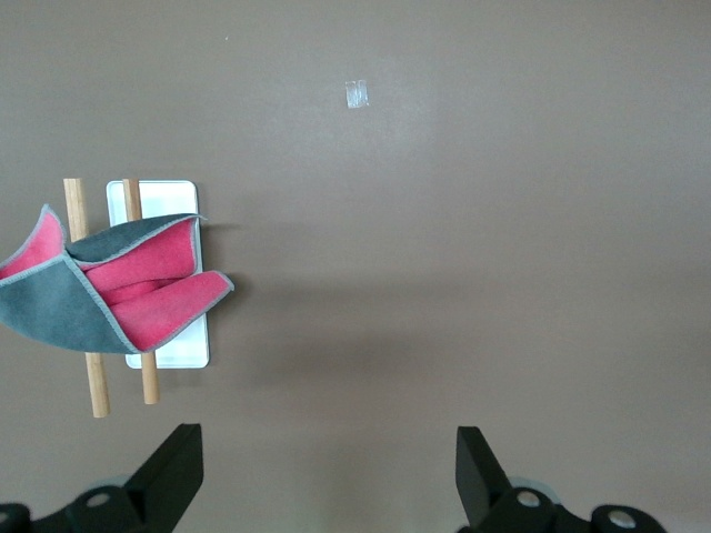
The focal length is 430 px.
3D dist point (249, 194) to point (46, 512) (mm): 535
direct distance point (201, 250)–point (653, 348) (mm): 605
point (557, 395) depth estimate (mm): 581
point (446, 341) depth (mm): 563
